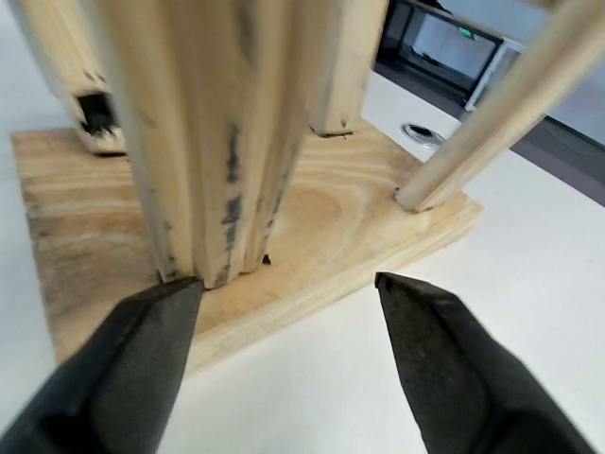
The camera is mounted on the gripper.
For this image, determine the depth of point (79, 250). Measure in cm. 11.2
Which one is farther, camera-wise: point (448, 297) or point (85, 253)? point (85, 253)
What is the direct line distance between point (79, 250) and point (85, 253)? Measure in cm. 0.3
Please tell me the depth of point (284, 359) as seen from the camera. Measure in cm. 12.7
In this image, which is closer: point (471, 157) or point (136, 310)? point (136, 310)
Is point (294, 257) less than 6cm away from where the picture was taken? No.
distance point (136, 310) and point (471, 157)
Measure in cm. 15.9
